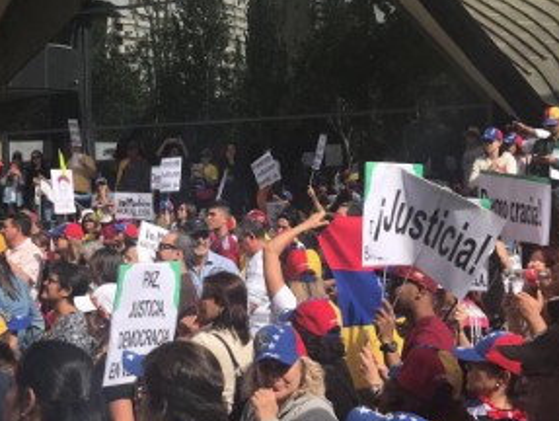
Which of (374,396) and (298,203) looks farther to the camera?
(298,203)

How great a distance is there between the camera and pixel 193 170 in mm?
18585

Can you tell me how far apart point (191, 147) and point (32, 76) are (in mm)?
3511

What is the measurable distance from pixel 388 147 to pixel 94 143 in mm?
5458

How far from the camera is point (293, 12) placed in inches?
727

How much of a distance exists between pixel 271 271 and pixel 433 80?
11.2 metres

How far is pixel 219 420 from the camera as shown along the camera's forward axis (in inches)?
146

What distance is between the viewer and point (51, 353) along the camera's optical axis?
323 centimetres

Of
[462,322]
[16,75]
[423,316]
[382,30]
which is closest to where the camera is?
[423,316]

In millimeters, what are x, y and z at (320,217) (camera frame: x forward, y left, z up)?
(6610, -228, -38)

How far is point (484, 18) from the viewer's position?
16817mm

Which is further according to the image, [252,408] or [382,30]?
[382,30]

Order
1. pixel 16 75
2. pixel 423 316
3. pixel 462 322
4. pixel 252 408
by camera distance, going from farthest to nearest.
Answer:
pixel 16 75, pixel 462 322, pixel 423 316, pixel 252 408

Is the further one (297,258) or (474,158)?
(474,158)

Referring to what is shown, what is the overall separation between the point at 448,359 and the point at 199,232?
25.5 feet

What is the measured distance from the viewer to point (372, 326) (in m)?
5.81

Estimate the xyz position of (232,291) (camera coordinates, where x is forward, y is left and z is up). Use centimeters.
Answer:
(571, 23, -40)

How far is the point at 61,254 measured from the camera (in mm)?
10938

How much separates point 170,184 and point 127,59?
21.1ft

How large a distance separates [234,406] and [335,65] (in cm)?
1318

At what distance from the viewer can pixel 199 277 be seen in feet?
28.7

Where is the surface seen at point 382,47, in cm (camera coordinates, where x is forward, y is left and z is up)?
(1761, -154, 244)

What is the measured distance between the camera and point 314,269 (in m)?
8.15
